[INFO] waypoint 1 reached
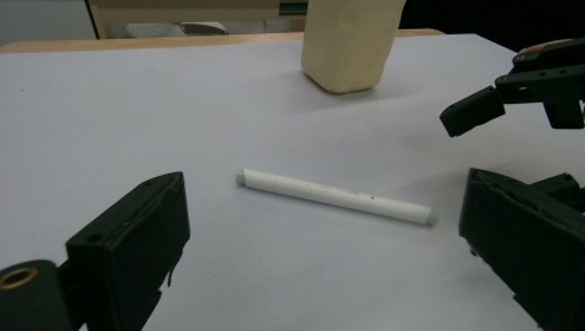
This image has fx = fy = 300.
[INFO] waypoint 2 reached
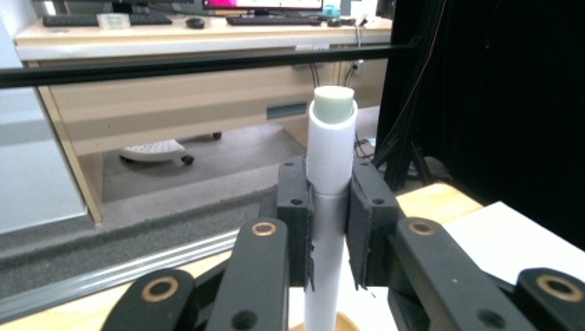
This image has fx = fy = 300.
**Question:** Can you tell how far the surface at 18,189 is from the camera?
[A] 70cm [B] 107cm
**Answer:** [B]

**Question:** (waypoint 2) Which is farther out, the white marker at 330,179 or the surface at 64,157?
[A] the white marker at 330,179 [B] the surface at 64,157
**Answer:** [B]

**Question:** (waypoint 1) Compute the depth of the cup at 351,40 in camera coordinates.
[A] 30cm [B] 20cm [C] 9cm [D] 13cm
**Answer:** [A]

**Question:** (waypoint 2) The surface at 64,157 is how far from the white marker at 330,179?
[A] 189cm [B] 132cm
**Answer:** [B]

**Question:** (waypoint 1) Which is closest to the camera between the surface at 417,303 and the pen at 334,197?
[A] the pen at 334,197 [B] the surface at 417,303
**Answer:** [B]

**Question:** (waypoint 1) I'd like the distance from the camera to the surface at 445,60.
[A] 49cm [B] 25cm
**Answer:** [A]

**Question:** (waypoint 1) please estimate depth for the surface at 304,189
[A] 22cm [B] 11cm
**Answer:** [A]

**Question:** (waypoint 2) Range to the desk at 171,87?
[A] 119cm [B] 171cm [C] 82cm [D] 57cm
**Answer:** [A]

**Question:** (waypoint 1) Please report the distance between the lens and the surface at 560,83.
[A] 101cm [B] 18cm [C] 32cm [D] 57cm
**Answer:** [B]

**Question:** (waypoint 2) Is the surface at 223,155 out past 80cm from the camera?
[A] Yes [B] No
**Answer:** [A]

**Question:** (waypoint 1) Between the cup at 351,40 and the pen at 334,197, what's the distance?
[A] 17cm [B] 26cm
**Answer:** [A]

